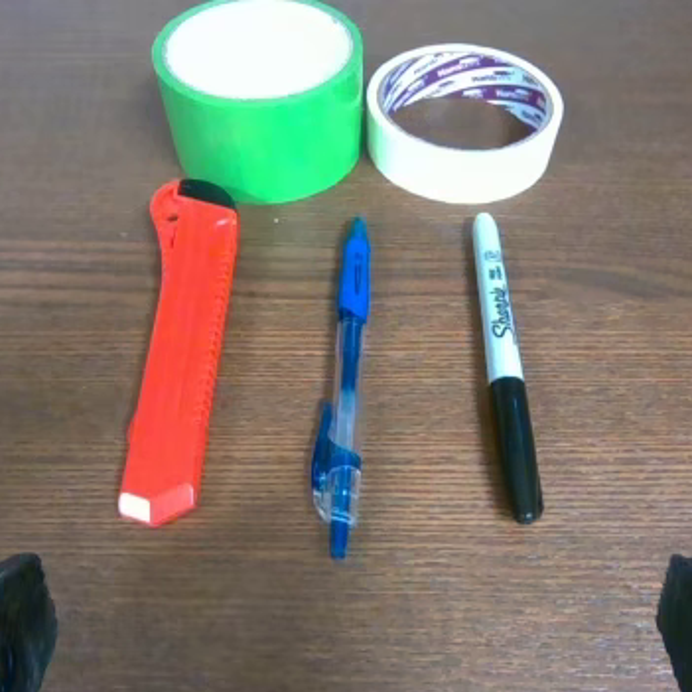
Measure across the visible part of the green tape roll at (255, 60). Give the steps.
Actual size ≈ 8.2 cm
Opposite edges: (164, 101), (361, 101)
Size in the image = 361 - 164 = 197 px
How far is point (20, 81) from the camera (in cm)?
34.0
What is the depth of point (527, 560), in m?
0.20
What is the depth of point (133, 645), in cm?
18.1
